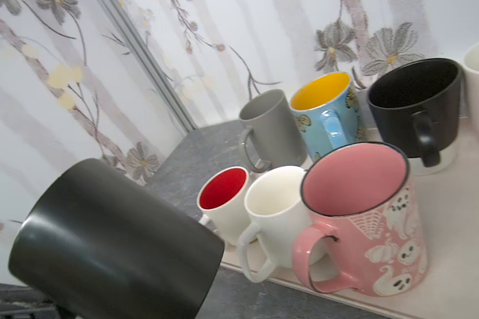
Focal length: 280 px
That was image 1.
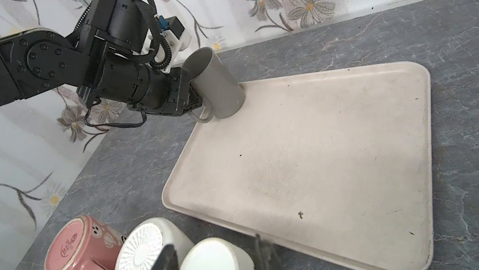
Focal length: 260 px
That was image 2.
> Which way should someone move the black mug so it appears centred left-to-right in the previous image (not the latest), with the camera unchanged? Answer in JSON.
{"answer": "left"}
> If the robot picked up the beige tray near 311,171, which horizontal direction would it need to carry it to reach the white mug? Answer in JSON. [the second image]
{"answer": "left"}
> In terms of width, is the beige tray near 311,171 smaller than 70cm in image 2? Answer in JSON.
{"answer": true}
